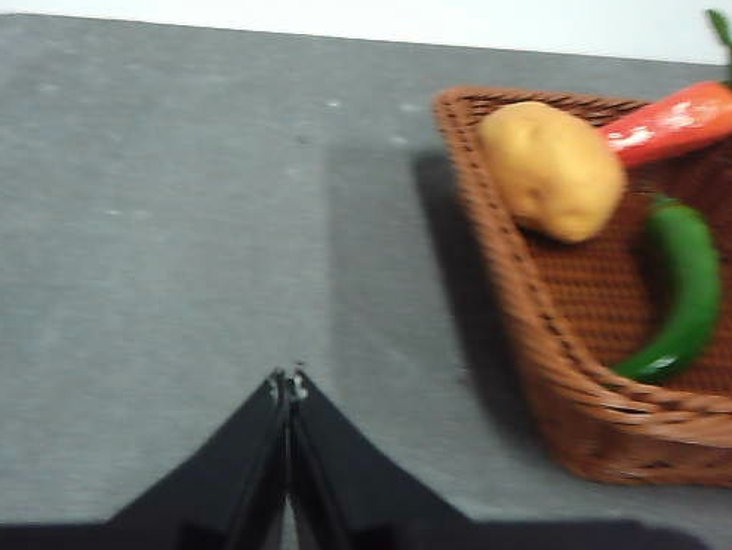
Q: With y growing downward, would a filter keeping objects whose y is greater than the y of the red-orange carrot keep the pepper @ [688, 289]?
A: yes
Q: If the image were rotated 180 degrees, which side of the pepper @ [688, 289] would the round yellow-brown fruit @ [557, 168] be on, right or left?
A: right
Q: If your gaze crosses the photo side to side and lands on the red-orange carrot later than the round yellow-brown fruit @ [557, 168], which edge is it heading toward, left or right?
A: right
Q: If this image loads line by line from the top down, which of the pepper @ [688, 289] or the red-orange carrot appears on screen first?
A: the red-orange carrot
